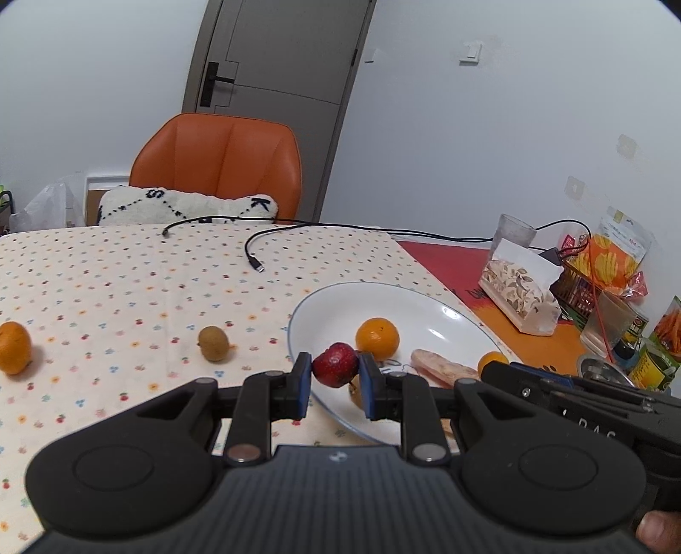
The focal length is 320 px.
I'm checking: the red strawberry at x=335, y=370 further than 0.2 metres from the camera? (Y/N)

N

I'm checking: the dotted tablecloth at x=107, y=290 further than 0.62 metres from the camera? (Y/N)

N

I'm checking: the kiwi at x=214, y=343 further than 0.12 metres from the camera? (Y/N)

Y

